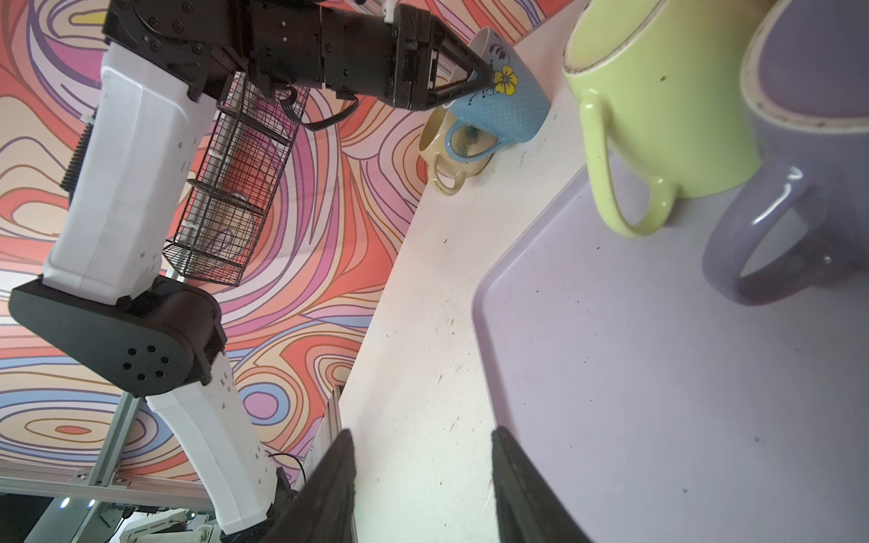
Operator: I'm aiming for the pale-blue floral ceramic mug at (505,110): left or right from here? Tell me briefly.
Robot: Should be right.
Operator: hmm, the lilac plastic tray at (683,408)... left of my hand or right? Tell me briefly.
Robot: Easy: right.
Operator: The gripper needs to line up with the tan ceramic mug at (472,140); what side-to-side move does that take (inches)? Tell me briefly.
Robot: Just about 3 inches to the right.
Operator: Looking down the gripper's axis, how far ahead of the tips is the pale-blue floral ceramic mug at (505,110) (inches)? Tell me briefly.
Robot: Around 12 inches to go.
